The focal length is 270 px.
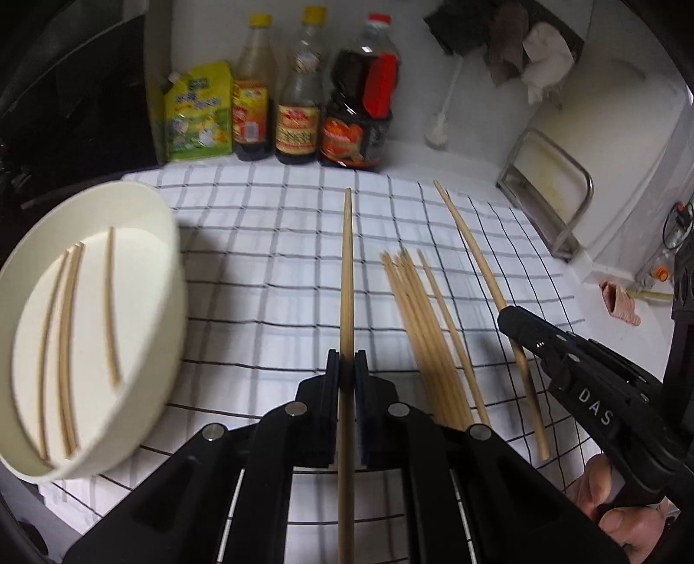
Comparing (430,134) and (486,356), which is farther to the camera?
(430,134)

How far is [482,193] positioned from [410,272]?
32.2 cm

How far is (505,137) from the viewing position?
40.8 cm

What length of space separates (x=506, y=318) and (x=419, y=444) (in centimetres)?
12.4

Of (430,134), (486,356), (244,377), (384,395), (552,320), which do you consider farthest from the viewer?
(430,134)

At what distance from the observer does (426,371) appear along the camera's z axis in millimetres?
210

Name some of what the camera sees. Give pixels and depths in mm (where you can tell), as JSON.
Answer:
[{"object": "single wooden chopstick", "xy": [347, 278]}, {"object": "cream bowl", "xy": [142, 217], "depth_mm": 207}, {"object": "metal rack", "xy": [551, 191], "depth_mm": 344}, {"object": "checked cloth", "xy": [260, 269], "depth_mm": 247}, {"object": "white brush", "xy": [438, 130], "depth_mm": 396}, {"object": "yellow pouch", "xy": [197, 113], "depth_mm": 319}]

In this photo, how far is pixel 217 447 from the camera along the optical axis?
0.058 meters

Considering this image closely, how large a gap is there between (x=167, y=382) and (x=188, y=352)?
0.045 metres

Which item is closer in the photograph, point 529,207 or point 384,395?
point 384,395

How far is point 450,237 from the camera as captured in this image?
32.8 centimetres

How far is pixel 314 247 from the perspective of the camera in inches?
10.89

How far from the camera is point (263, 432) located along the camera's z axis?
6.5 centimetres

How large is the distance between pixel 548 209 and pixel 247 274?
0.565 m

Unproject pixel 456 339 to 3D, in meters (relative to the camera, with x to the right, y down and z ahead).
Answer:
(0.103, 0.046, 0.233)

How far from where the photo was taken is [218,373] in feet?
0.593

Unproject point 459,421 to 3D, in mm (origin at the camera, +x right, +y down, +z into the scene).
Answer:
(92, 107, 186)

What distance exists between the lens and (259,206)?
0.302 meters
